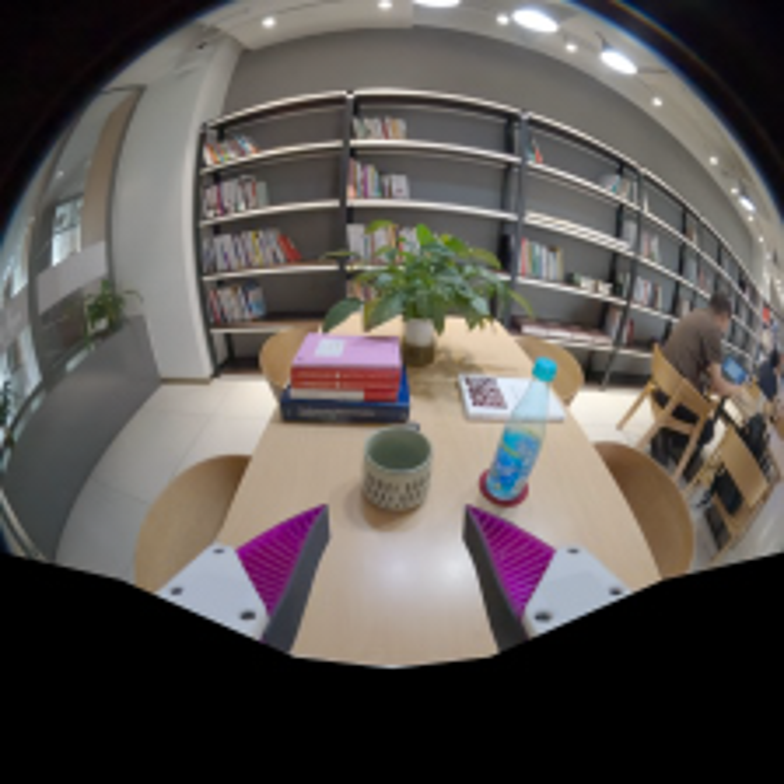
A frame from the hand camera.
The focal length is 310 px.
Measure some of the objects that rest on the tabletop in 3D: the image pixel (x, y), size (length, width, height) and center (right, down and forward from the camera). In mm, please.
ceramic cup: [397, 460]; [102, 95, 91]; [9, 117, 436] mm

